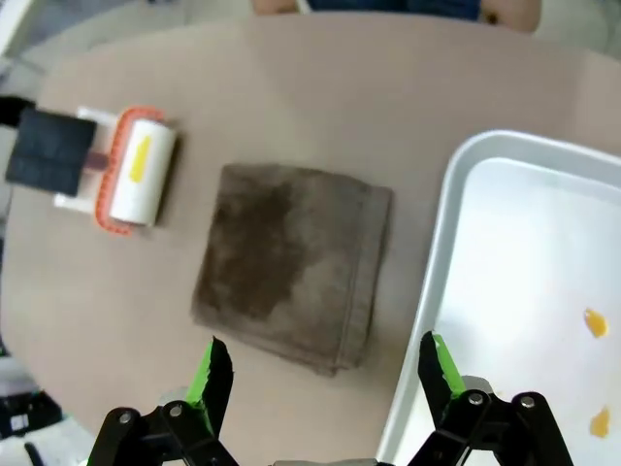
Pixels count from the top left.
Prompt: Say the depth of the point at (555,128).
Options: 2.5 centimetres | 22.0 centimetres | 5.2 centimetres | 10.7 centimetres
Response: 22.0 centimetres

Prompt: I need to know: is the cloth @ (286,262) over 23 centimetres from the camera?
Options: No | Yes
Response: Yes

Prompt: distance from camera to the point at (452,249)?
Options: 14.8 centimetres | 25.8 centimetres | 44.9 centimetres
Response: 25.8 centimetres

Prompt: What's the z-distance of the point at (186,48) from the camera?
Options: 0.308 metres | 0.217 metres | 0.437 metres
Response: 0.437 metres

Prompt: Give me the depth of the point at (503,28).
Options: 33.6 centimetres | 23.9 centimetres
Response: 23.9 centimetres

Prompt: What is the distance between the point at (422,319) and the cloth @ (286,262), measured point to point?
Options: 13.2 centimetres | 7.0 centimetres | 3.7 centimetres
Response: 13.2 centimetres

